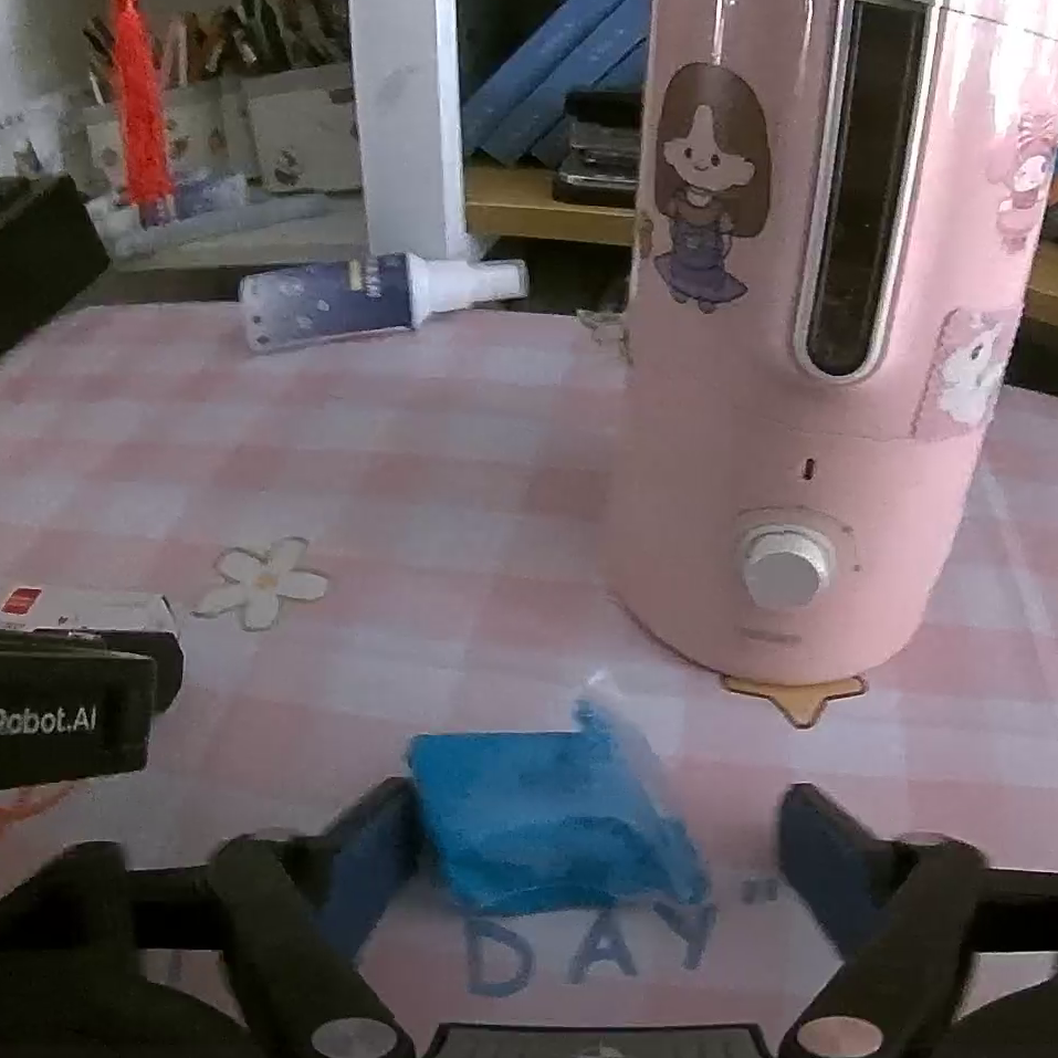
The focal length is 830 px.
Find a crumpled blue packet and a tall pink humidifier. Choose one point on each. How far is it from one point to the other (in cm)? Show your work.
Crumpled blue packet: pixel (548, 820), depth ≈ 14.4 cm
Tall pink humidifier: pixel (825, 312), depth ≈ 12.7 cm
Difference across the image ≈ 9.8 cm
Depth difference = 14.4 - 12.7 = 1.7 cm
Distance = √(difference across the image² + depth difference²) = √(9.8² + 1.7²) = 9.9 cm
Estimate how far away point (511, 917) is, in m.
0.151
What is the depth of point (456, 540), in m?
0.231
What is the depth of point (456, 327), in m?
0.328
